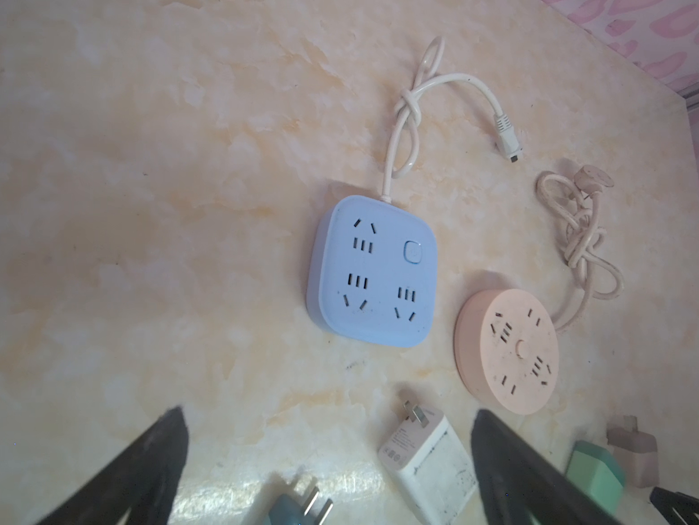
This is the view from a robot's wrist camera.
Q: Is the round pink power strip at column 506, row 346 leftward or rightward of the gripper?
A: right
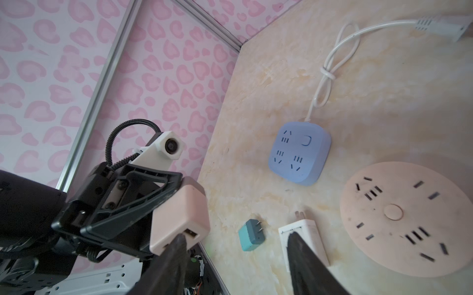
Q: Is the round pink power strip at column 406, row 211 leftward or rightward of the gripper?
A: right
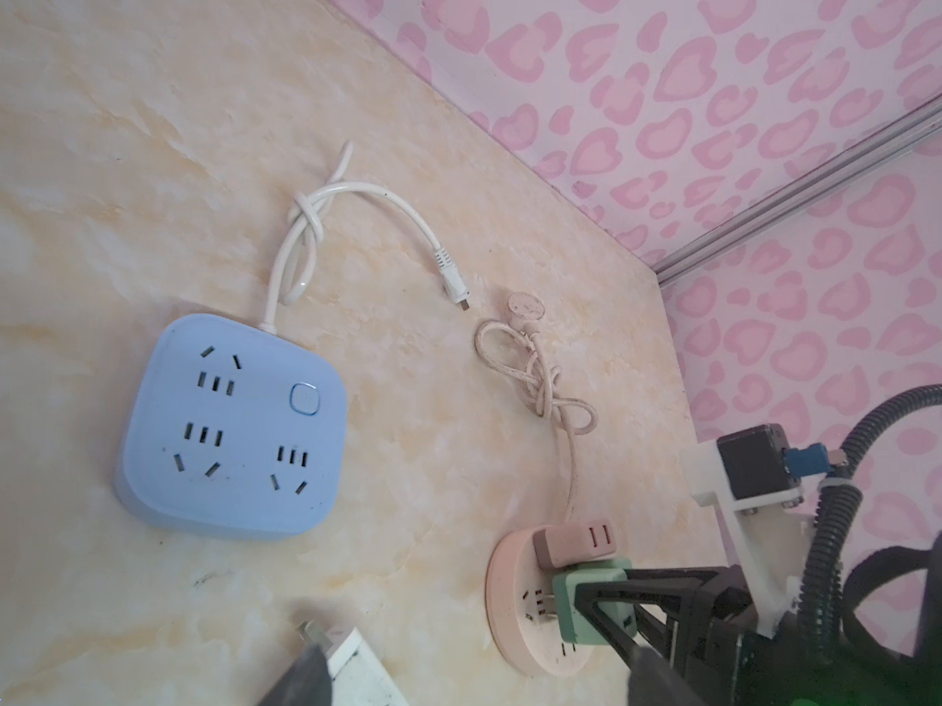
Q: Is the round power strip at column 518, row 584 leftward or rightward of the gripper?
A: right
